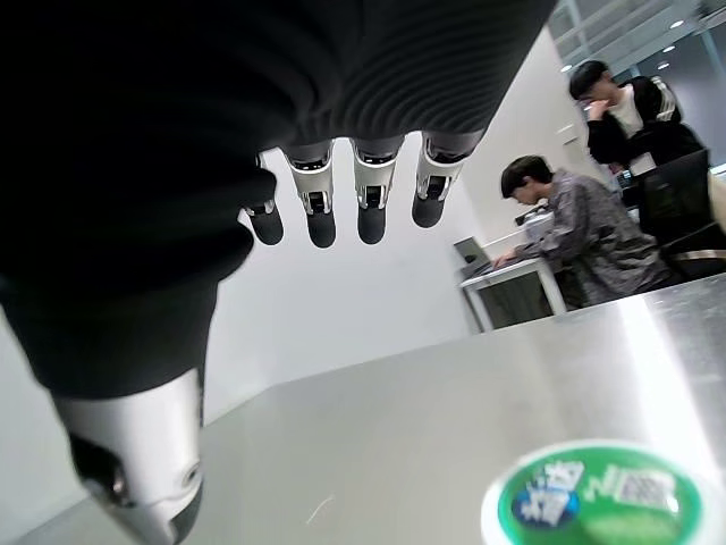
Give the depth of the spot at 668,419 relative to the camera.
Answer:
0.209 metres.
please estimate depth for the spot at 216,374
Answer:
0.821 metres.
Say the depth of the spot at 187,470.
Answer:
0.068 metres.
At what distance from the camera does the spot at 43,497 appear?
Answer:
0.577 metres.
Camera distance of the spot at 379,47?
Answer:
0.058 metres.
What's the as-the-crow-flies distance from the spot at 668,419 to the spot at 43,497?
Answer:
0.821 metres.
